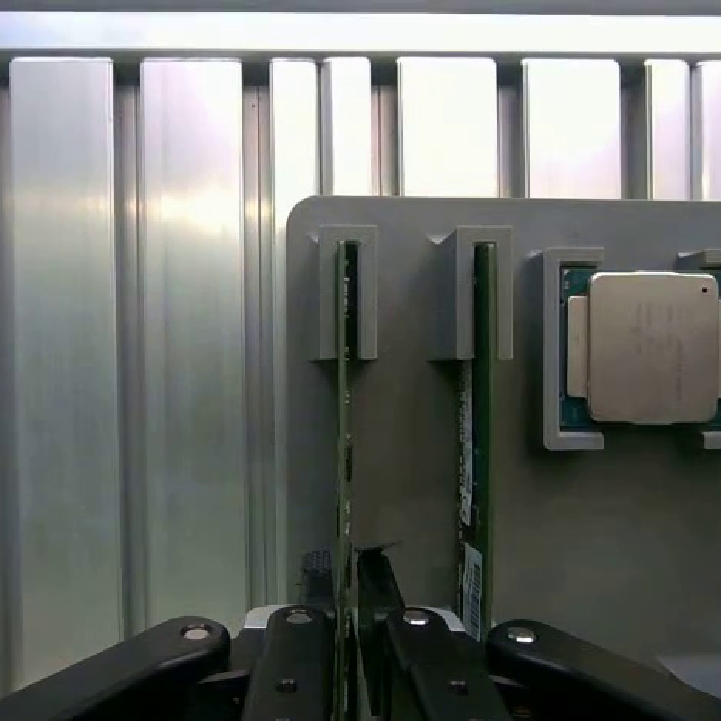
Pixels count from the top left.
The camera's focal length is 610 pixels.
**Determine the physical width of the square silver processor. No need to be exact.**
38 millimetres

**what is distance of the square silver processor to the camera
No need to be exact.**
170 millimetres

